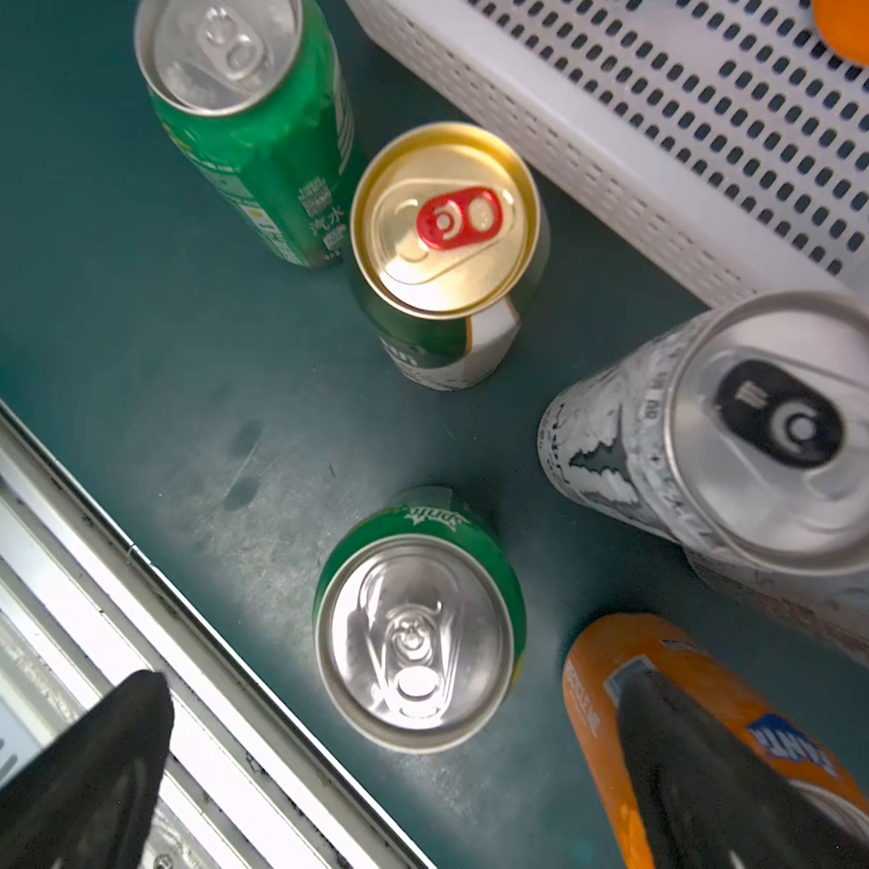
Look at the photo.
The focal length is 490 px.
Operator: L/R offset to the green can at (416,643) from the tips, in centimeters?
Robot: 0.8 right
Operator: Estimate how much forward motion is left before the fingertips draw even with the green can at (416,643). Report lengths in centimeters. Number only.
Robot: 3.2
